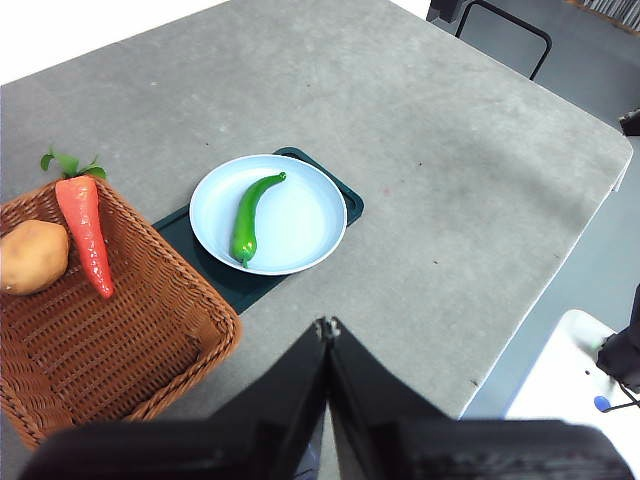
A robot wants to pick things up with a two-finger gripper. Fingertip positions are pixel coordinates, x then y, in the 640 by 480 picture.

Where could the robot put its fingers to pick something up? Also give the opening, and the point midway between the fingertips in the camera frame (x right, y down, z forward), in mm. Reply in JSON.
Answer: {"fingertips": [[230, 213], [263, 216]], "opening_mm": 44, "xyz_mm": [-107, -35, 602]}

